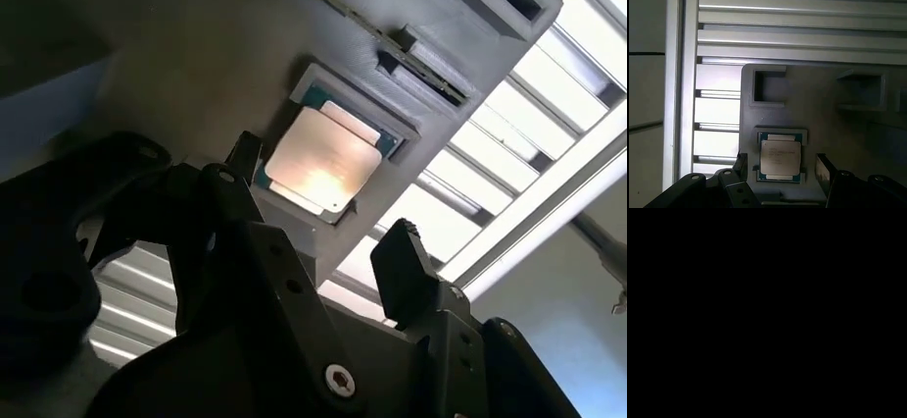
[request] How far away does the cpu at x=779, y=156 sit from the point where this was shot?
[reply] about 182 mm
[request] Find the real distance, not the image one, between the cpu at x=779, y=156 and the grey plastic tray at x=824, y=112.
[reply] about 70 mm
[request] Please report the distance between the lens and point x=629, y=176.
[reply] about 1072 mm
[request] Tell me how far into the scene the grey plastic tray at x=824, y=112 sits, measured from the camera.
[reply] about 194 mm
[request] distance camera point x=727, y=150
[reply] about 205 mm
[request] Camera distance of point x=677, y=156?
[reply] about 207 mm
